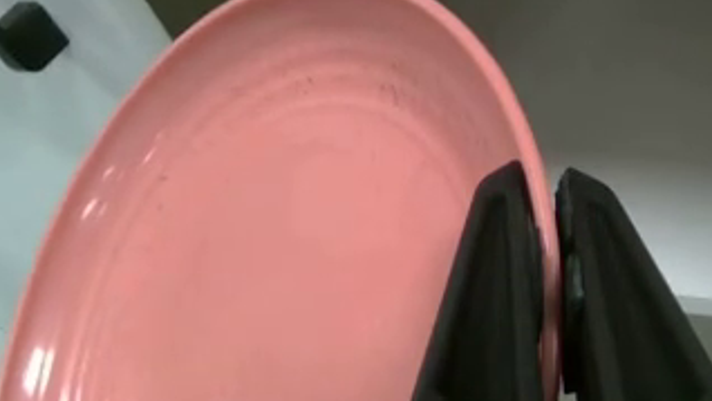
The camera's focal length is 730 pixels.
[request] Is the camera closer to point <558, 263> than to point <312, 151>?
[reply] yes
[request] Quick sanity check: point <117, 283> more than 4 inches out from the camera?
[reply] yes
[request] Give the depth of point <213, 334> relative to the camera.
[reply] Around 7.1 inches.
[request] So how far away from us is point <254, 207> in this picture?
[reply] Approximately 7.1 inches.
